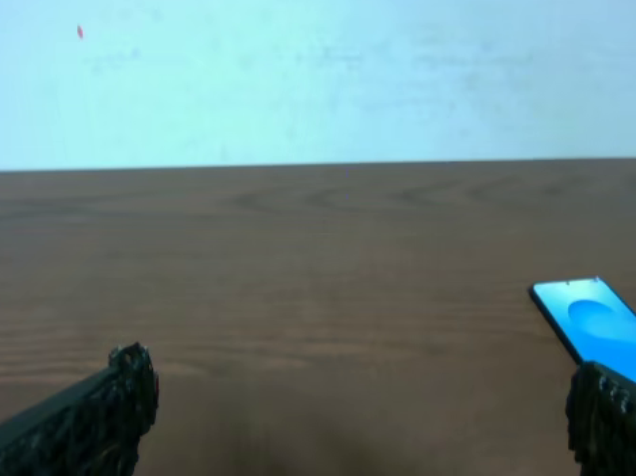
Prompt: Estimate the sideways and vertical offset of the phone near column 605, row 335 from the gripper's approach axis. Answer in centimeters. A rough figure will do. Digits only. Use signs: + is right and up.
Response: [19, -16]

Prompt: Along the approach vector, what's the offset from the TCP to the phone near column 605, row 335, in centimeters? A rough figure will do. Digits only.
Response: 21

